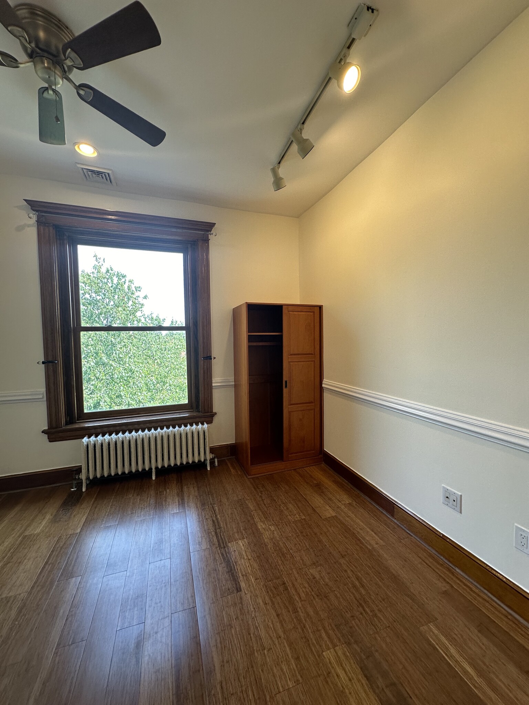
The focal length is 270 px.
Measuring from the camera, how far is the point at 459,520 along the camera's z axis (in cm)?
153

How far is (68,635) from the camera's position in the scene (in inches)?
47.6

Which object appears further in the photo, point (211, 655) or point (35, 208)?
point (35, 208)

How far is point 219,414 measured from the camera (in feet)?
9.86

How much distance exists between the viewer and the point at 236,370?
2922 millimetres

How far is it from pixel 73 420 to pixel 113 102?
2559mm

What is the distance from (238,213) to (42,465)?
3196mm

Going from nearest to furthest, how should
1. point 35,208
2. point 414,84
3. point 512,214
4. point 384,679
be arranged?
point 384,679 → point 512,214 → point 414,84 → point 35,208

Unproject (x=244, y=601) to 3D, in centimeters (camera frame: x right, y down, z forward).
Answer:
(-10, 128, 136)

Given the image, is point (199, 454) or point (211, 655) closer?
point (211, 655)

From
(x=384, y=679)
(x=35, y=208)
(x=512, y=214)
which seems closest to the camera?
(x=384, y=679)

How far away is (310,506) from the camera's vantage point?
2.12m

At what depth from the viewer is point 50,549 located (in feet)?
5.68

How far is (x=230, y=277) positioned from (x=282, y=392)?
1.40 m

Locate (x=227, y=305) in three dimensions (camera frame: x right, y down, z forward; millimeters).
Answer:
(-419, -524, 2977)

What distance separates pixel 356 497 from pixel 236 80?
2984 millimetres

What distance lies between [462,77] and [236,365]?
2592mm

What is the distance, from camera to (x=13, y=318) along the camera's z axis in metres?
2.35

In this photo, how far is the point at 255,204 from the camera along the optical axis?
2.87 metres

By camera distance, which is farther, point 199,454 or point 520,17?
point 199,454

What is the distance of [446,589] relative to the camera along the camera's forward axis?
1.41m

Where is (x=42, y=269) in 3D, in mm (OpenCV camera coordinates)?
(-1992, -748, 2377)

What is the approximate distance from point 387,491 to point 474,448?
0.82 meters
